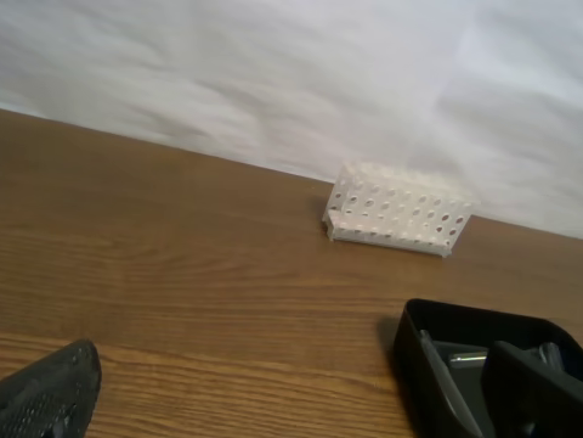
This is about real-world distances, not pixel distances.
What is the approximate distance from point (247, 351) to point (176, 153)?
37.8 centimetres

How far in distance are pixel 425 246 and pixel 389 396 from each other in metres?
0.252

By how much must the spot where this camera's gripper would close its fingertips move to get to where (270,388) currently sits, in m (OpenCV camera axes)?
(-0.015, 0.092, 0.200)

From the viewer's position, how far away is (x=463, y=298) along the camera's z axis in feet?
1.566

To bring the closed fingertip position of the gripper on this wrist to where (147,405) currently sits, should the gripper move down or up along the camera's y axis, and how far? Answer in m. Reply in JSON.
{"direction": "down", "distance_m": 0.088}

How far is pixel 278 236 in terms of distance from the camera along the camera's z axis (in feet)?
1.585

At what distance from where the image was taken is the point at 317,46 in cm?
55.6

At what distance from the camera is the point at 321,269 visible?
17.67 inches

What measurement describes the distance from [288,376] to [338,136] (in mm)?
415

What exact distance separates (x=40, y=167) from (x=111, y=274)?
214 mm

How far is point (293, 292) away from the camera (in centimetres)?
40.1

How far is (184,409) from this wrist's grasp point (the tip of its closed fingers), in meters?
0.205

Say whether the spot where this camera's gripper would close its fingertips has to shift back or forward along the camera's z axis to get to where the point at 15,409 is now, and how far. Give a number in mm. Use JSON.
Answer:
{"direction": "back", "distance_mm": 25}

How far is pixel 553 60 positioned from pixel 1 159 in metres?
0.768

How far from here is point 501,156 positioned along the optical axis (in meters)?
0.669

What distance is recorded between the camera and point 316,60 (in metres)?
0.565

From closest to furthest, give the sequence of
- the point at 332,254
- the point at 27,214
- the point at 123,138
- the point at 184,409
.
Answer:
the point at 184,409, the point at 27,214, the point at 332,254, the point at 123,138

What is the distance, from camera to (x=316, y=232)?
51.5cm

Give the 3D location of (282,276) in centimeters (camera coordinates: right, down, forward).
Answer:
(-1.0, 6.1, 41.8)

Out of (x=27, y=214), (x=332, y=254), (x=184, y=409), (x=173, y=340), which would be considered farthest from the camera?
(x=332, y=254)

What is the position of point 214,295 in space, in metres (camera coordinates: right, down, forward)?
(-0.072, 0.071, 0.366)

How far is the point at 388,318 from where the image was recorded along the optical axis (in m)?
0.407

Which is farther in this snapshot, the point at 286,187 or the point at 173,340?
the point at 286,187

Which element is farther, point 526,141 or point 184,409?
point 526,141

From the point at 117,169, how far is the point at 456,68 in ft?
1.659

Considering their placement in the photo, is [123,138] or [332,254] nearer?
[332,254]

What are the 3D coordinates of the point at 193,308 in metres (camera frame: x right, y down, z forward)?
(-0.086, 0.079, 0.346)
